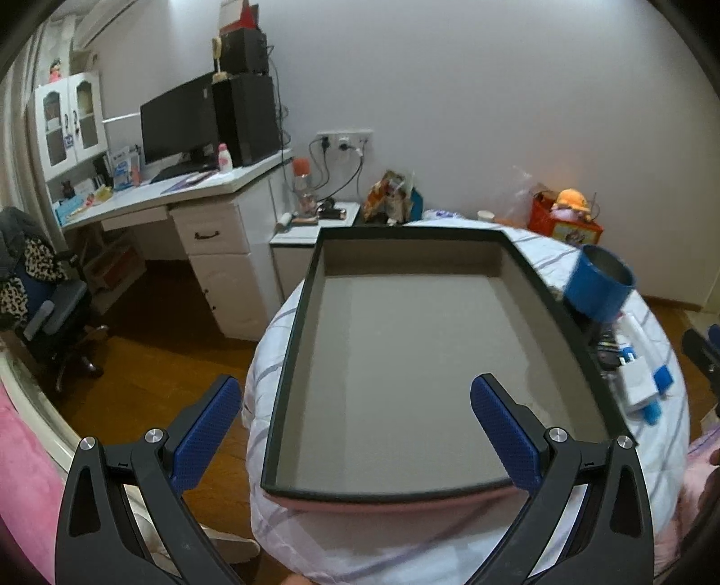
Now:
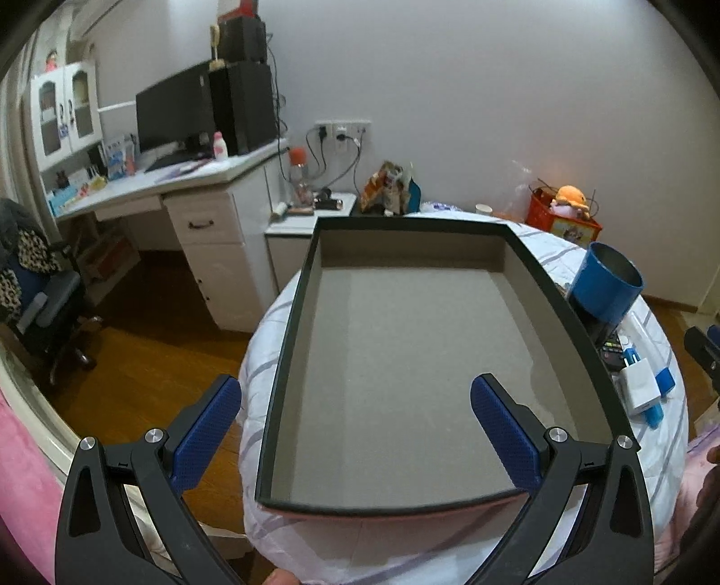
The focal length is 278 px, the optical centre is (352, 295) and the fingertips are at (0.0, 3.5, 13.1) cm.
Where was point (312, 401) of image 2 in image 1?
[316, 400]
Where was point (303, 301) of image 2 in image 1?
[306, 308]
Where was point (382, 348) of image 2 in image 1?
[383, 351]
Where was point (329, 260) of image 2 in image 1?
[332, 268]
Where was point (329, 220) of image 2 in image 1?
[332, 230]
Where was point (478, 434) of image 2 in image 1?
[477, 430]
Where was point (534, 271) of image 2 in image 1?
[529, 275]
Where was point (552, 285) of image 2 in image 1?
[546, 289]
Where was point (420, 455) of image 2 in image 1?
[421, 448]
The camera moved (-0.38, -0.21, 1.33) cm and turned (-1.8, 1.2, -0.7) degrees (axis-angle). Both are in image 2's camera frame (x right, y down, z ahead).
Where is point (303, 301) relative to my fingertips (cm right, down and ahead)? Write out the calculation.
Same point in image 1: (306, 308)
Lens distortion: small
Corrected for the turn = (306, 308) rotated by (1.8, -1.2, 0.7) degrees = (300, 299)
Shift in x = 300 - 303 = -3 px, too small to triangulate
Depth by eye: about 22.0 cm
Right of the camera = (x - centre x) * depth / focal length = (303 - 352) * 22.0 / 278 = -3.9 cm
Down from the camera = (y - centre y) * depth / focal length = (301 - 295) * 22.0 / 278 = 0.5 cm
From the fingertips = (right, down, depth) - fingertips = (-3.9, 0.5, 22.0) - (0.0, 3.5, 13.1) = (-3.9, -3.0, 8.9) cm
Between the fingers? no
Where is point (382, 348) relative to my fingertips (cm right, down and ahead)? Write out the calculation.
Same point in image 1: (383, 351)
Lens distortion: small
Corrected for the turn = (383, 351) rotated by (1.8, -1.2, 0.7) degrees = (376, 342)
Shift in x = 376 - 382 = -6 px, too small to triangulate
Depth by eye: about 22.9 cm
Right of the camera = (x - centre x) * depth / focal length = (382 - 352) * 22.9 / 278 = 2.5 cm
Down from the camera = (y - centre y) * depth / focal length = (348 - 295) * 22.9 / 278 = 4.4 cm
From the fingertips = (right, down, depth) - fingertips = (2.5, 4.4, 22.9) - (0.0, 3.5, 13.1) = (2.5, 0.9, 9.8) cm
Between the fingers? no
